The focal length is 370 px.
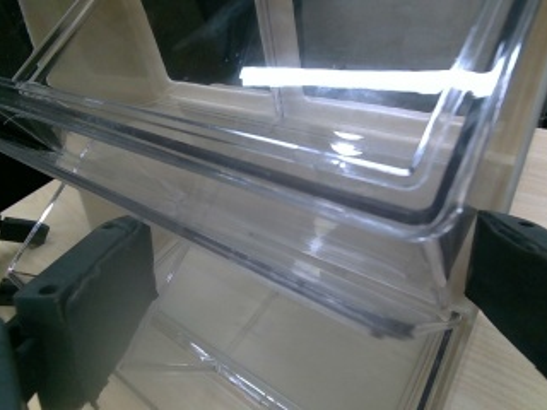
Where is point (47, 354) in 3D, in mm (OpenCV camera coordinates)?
(-39, 26, 64)

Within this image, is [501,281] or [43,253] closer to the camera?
[501,281]

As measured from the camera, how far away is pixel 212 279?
0.318m

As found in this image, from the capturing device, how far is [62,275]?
0.066 metres

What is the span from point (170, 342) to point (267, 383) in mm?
84

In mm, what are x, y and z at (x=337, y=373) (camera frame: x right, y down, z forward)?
(42, 109, 239)

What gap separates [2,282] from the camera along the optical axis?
12.21 inches

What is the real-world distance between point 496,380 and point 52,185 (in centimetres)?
51.7

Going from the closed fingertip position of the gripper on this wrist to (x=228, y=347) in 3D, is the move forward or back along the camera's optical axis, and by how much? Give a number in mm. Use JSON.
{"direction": "forward", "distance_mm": 155}

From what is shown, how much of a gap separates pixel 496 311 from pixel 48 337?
95 mm

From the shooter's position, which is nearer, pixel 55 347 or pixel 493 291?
pixel 55 347

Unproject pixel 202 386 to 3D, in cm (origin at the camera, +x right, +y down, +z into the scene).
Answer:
(-4.7, 12.2, 25.0)

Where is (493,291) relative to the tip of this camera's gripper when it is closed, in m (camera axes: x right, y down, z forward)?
(0.043, 0.014, -0.024)

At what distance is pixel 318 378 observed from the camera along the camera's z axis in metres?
0.239

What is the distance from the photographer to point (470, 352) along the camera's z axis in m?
0.234

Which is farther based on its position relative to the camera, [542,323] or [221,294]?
[221,294]

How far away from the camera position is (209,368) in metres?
0.259

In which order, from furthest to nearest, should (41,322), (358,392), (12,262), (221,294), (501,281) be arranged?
(12,262)
(221,294)
(358,392)
(501,281)
(41,322)

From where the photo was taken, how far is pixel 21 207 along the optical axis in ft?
1.505

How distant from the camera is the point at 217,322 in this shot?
285 millimetres

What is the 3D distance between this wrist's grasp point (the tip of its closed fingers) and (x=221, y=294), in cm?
21.0

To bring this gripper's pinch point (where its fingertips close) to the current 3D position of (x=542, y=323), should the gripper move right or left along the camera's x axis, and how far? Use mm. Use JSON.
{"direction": "right", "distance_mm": 45}

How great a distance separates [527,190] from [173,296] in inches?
12.90

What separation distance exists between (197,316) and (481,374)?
0.199m

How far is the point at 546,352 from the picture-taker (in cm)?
7.4

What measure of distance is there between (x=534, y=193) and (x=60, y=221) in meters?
0.482

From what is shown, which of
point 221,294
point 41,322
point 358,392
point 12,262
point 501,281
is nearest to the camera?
point 41,322
